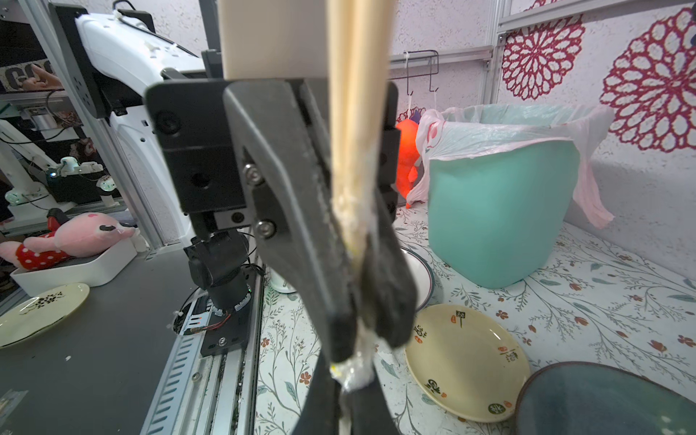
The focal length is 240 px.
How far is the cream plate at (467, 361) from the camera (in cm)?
33.6
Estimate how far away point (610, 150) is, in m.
0.507
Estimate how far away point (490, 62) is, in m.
0.706
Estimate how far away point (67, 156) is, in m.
0.883
